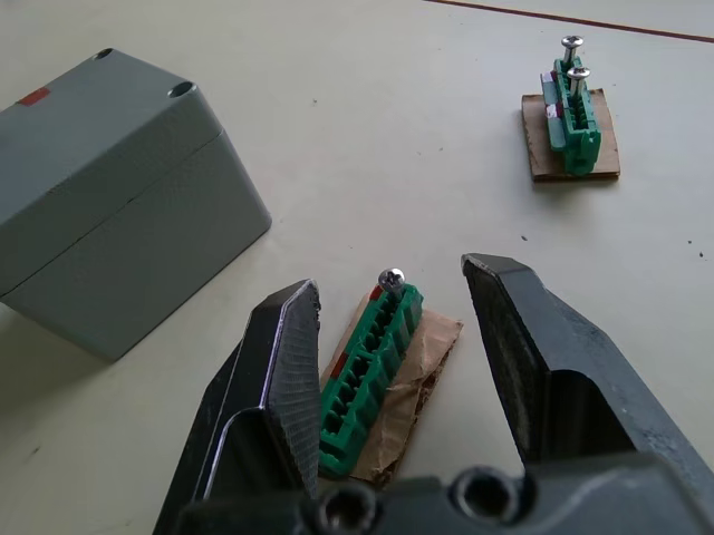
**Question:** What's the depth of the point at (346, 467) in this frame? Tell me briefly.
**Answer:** Estimated at 10.1 centimeters.

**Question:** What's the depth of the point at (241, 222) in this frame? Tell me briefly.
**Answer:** Estimated at 14.4 centimeters.

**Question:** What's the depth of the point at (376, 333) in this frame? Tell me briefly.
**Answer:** Estimated at 10.6 centimeters.

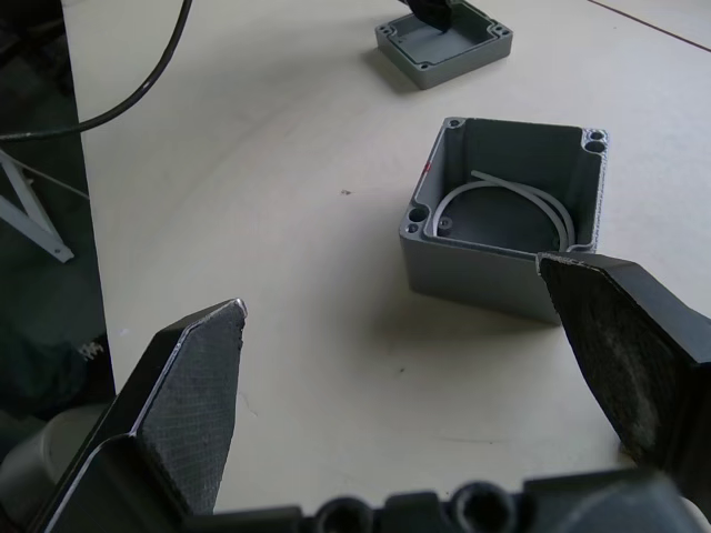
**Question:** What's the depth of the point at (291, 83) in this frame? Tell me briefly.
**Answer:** Estimated at 33.4 centimeters.

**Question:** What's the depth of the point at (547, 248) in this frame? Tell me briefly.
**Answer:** Estimated at 20.5 centimeters.

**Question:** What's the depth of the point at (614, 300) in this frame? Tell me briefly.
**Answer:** Estimated at 7.5 centimeters.

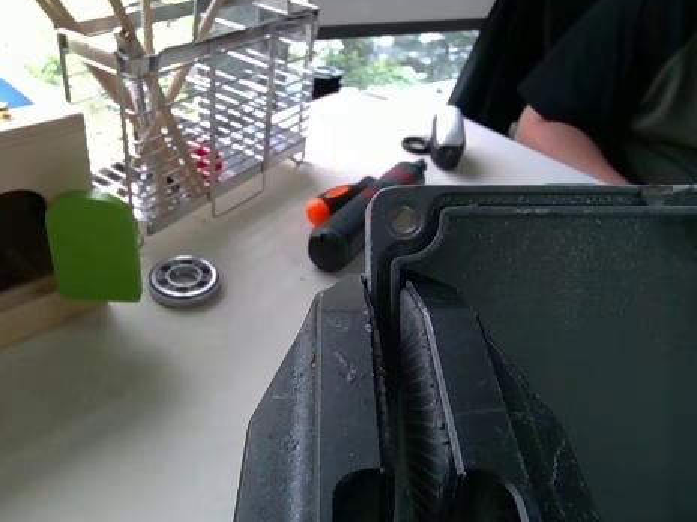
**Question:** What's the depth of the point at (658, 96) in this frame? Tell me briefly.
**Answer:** Estimated at 79.2 centimeters.

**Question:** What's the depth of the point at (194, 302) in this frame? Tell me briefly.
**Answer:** Estimated at 37.4 centimeters.

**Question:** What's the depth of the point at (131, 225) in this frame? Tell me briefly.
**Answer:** Estimated at 32.7 centimeters.

